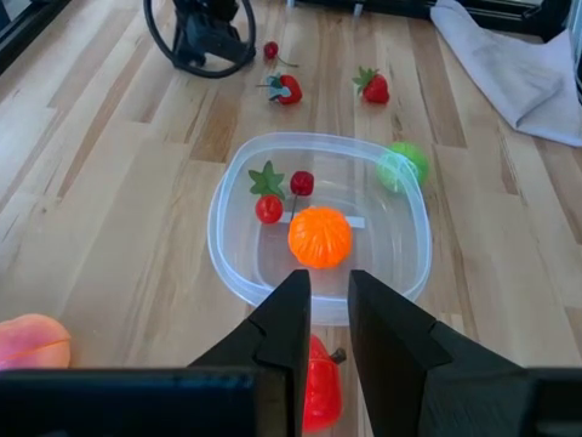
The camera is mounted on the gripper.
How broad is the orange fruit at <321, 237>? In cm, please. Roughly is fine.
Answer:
approximately 5cm
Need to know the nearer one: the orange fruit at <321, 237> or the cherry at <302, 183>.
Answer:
the orange fruit
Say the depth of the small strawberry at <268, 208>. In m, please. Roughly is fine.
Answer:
approximately 0.34m
